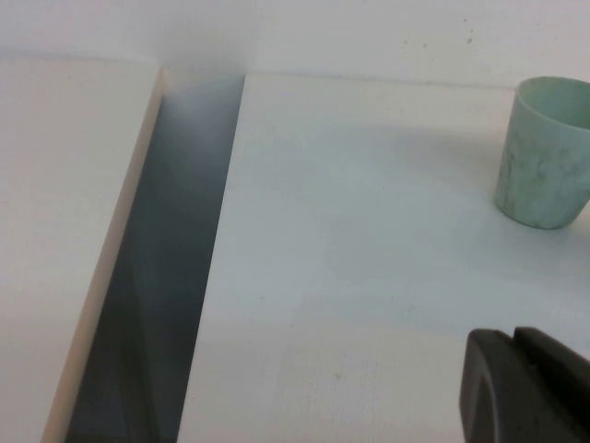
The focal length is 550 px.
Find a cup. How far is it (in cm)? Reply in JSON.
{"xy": [545, 153], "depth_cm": 36.9}
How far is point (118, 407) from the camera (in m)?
0.824
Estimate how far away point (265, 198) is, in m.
0.415
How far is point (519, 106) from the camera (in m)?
0.376
